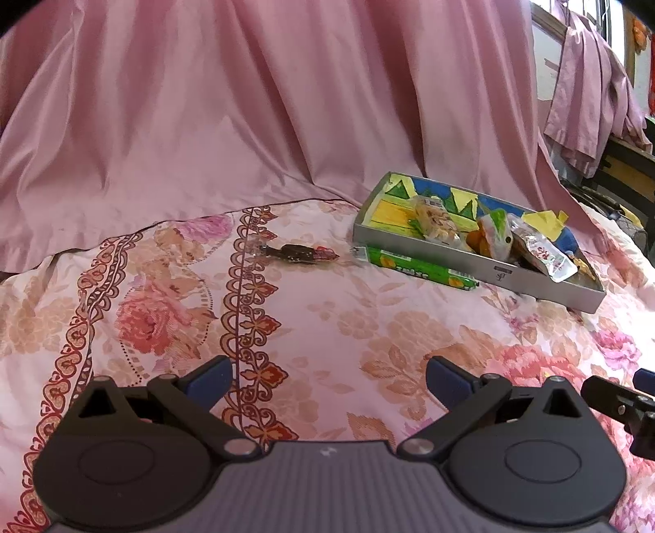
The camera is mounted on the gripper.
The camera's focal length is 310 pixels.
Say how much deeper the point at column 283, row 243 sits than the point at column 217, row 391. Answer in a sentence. In this image, the point at column 283, row 243 is behind the point at column 217, row 391 by roughly 248 mm.
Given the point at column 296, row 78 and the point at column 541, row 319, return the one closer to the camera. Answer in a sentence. Between the point at column 296, row 78 and the point at column 541, row 319, the one more in the foreground is the point at column 541, row 319.
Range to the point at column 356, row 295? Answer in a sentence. The range from the camera to the point at column 356, row 295 is 300 mm.
